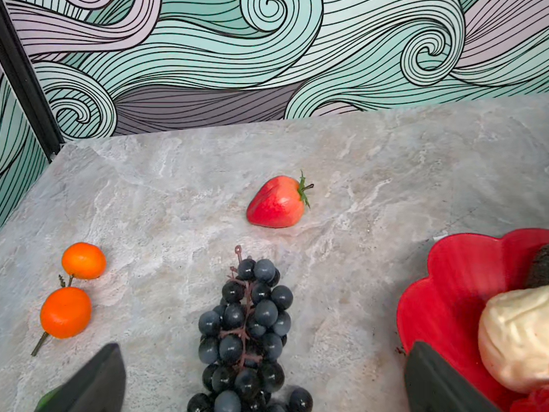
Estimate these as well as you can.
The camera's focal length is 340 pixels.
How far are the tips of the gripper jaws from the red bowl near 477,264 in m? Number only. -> 0.295
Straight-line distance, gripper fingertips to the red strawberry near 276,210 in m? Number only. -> 0.298
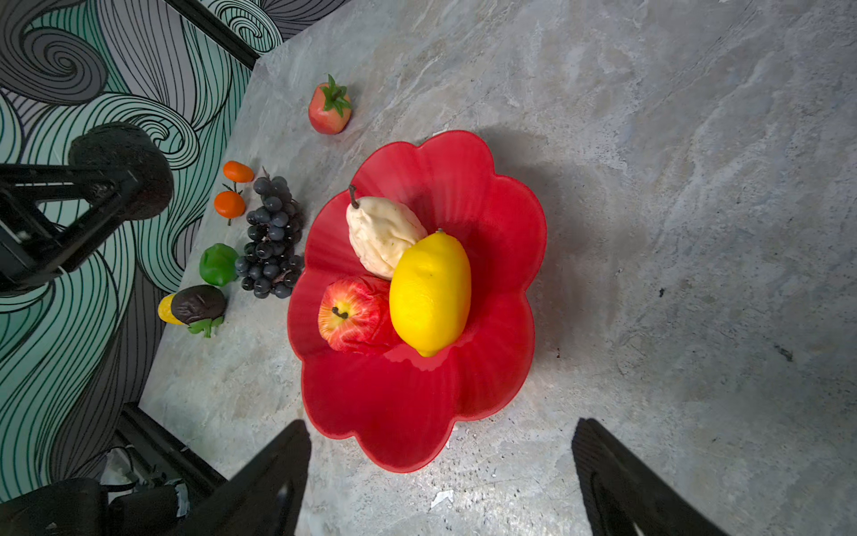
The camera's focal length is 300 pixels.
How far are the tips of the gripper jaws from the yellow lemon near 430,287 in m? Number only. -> 0.130
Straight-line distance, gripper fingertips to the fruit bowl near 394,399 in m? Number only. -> 0.171
